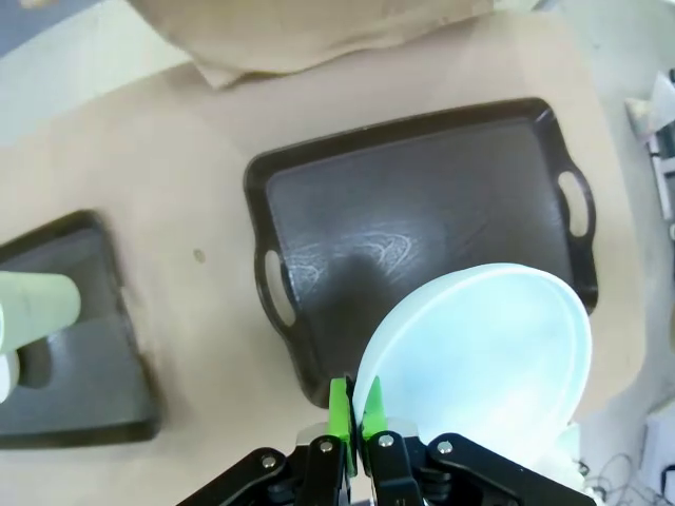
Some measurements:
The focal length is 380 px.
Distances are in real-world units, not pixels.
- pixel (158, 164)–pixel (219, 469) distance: 37.4cm
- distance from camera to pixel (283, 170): 40.0cm
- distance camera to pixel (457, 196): 41.6cm
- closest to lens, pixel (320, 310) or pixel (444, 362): Pixel (444, 362)
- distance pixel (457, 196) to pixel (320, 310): 20.0cm
